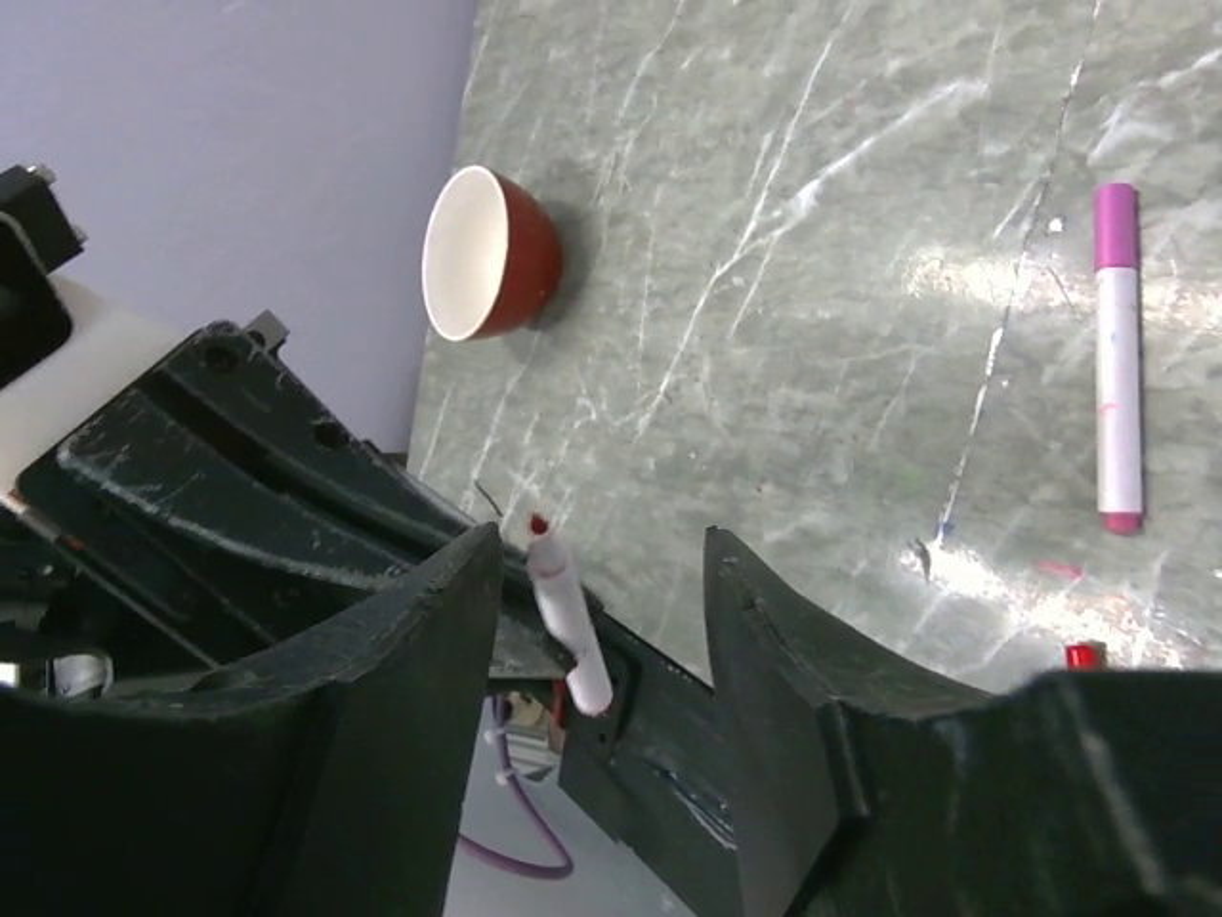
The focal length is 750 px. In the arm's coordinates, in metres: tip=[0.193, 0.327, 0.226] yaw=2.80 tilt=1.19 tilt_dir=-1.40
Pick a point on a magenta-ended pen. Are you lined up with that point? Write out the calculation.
Magenta-ended pen: pixel (1117, 354)
Spot straight below the gripper: (1053, 527)
Offset right in the image ~ 0.027 m
Offset up in the image ~ 0.062 m
Image right, in the arm's axes = (cos(yaw), sin(yaw)) = (cos(2.80), sin(2.80)) = (-0.942, 0.335)
Image up, in the arm's axes = (-sin(yaw), cos(yaw)) = (-0.335, -0.942)
Move = offset right * image right + offset up * image up = 0.027 * (-0.942, 0.335) + 0.062 * (-0.335, -0.942) = (-0.046, -0.049) m
New position = tip + move = (0.193, 0.327) + (-0.046, -0.049) = (0.147, 0.278) m
Length of the move = sqrt((-0.046)**2 + (-0.049)**2) = 0.067 m
Lined up (within 0.02 m)? 0.067 >= 0.02, so no
